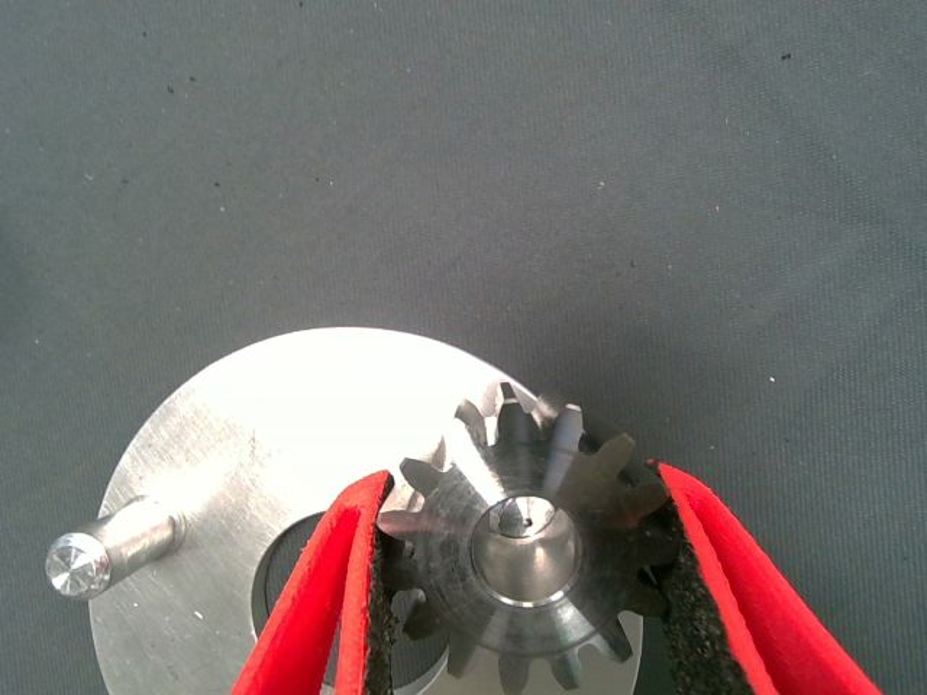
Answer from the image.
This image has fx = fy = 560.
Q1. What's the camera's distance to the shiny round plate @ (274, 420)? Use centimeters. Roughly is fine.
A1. 13 centimeters

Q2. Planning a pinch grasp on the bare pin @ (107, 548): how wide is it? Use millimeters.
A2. 13 millimeters

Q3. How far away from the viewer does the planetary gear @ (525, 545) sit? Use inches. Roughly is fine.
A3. 3 inches

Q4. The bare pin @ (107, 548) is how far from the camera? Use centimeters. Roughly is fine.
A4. 11 centimeters

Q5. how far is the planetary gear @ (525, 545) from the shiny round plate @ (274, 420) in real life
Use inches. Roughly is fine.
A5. 3 inches

